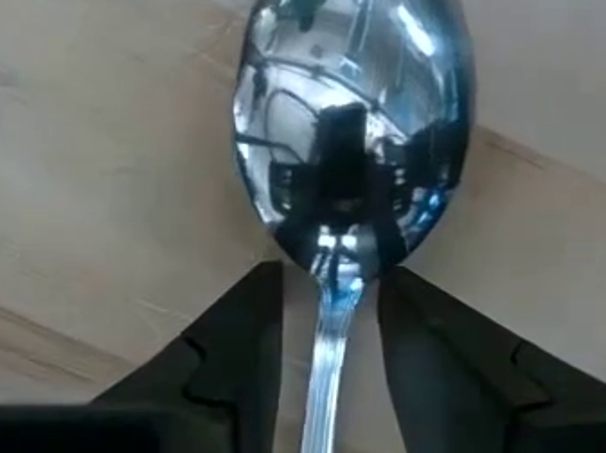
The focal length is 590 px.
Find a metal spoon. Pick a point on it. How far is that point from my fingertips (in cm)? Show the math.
Where the fingertips would meet: at (335, 288), depth ≈ 10.9 cm
Metal spoon: at (351, 79), depth ≈ 8.7 cm
Ahead = object depth - fingertip depth = 8.7 - 10.9 = -2.2 cm
Right of the fingertips ≈ 0.0 cm
Down from the fingertips ≈ -3.5 cm
Distance = √(ahead² + right² + down²) = √((-2.2)² + 0.0² + (-3.5)²) = 4.1 cm
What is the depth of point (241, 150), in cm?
9.3
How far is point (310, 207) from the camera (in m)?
0.09
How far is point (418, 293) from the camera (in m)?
0.09
